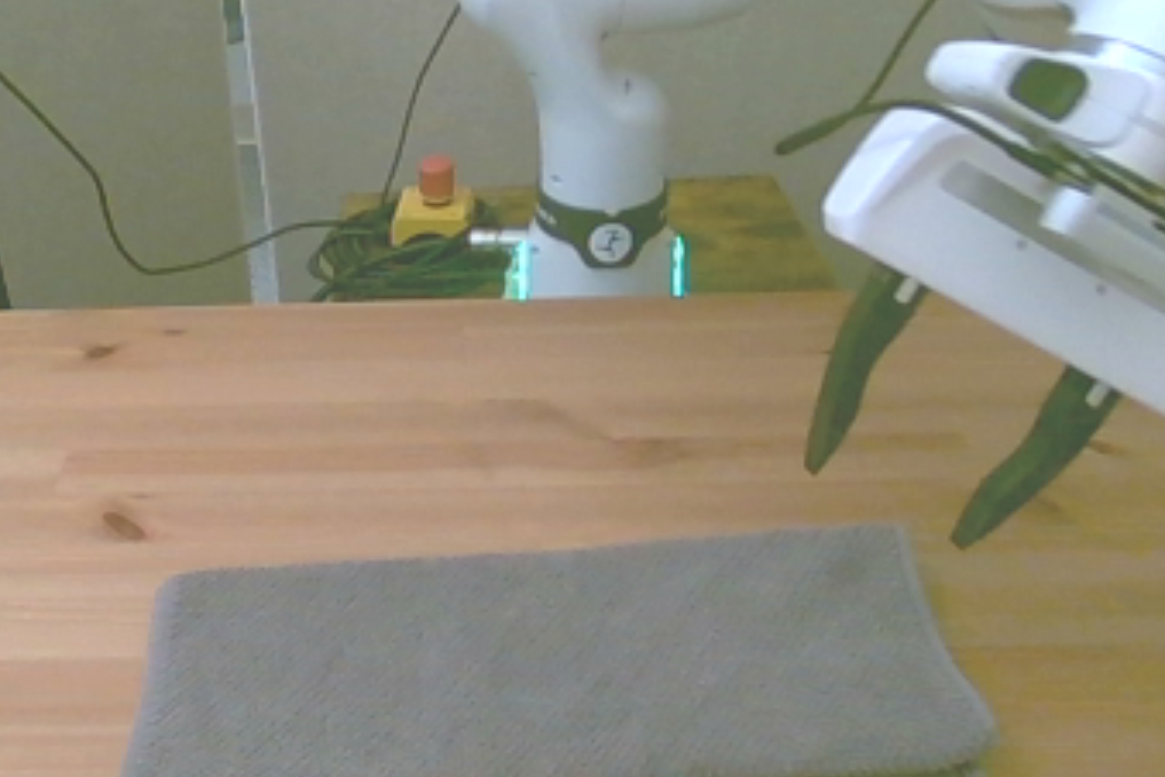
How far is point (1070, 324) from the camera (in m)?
0.598
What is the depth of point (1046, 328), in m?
0.598
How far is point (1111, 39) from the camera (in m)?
0.568
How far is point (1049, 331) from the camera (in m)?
0.599
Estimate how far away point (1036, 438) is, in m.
0.620
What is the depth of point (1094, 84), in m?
0.552
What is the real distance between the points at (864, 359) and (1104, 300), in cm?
10.8
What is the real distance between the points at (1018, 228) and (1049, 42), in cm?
13.4
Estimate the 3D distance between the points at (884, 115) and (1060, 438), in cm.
17.3
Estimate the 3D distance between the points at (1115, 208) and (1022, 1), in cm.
11.2
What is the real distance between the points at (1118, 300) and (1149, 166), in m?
0.068
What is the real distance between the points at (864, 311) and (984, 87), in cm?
11.1
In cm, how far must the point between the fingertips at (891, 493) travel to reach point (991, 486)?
4.7
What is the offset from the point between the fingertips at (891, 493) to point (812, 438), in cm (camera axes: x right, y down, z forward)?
-4.0, -2.7, -0.6
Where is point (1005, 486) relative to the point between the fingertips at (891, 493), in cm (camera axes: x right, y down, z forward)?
4.9, -0.4, -1.1
